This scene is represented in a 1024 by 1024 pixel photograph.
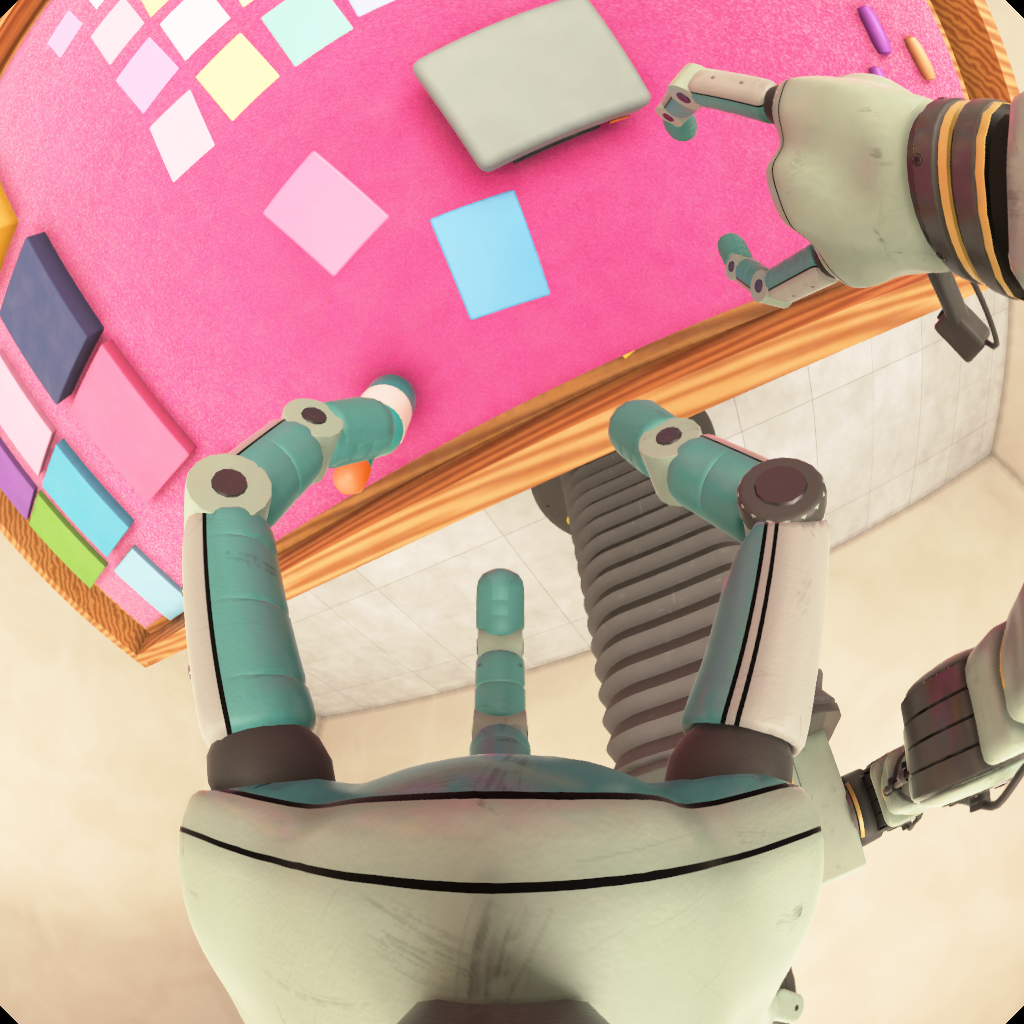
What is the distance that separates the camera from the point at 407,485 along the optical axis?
0.548 metres

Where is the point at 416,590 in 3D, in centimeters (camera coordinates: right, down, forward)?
(-41.5, 34.1, 180.9)

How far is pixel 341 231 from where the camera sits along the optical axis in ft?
1.141

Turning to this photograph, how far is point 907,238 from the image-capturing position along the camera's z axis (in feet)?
0.228

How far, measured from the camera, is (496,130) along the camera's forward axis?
0.833 feet

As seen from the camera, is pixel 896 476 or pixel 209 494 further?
pixel 896 476

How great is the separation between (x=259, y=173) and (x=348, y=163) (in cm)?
10.3

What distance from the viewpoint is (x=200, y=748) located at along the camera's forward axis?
1748 mm

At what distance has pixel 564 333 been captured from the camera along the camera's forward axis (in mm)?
432

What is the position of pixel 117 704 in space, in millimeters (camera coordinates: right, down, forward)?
(-2069, 1010, 1403)

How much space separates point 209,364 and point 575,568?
1524 millimetres

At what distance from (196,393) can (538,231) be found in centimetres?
46.8

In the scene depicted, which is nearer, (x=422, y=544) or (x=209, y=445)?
(x=209, y=445)

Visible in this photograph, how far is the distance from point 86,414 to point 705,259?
873mm

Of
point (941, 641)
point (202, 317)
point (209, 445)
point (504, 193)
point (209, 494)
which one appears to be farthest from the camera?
point (941, 641)

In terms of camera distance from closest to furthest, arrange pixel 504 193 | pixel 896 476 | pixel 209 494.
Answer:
1. pixel 209 494
2. pixel 504 193
3. pixel 896 476

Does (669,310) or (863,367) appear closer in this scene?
(669,310)

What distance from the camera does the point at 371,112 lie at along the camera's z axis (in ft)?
0.888

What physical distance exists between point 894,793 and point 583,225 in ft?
2.209

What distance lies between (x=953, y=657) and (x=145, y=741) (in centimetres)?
281.8

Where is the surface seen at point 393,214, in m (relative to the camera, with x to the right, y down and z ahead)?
(-0.118, -0.296, 0.344)

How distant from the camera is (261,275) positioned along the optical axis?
14.45 inches

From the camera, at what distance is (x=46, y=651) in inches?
44.26
